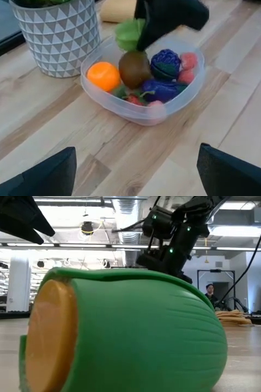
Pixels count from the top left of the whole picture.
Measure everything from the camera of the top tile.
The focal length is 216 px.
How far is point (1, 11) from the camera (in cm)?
258.2
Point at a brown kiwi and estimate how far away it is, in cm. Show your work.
Location: (134, 69)
Endpoints: (130, 51), (139, 87)
Size in pixels = √((139 − 130)² + (87 − 51)²) = 37 px
Actual size ≈ 5.9 cm
Distance = focal length × actual size ÷ size in pixels = 216 × 5.9 ÷ 37 = 34.4 cm
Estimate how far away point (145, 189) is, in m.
0.258
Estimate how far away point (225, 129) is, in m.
0.303
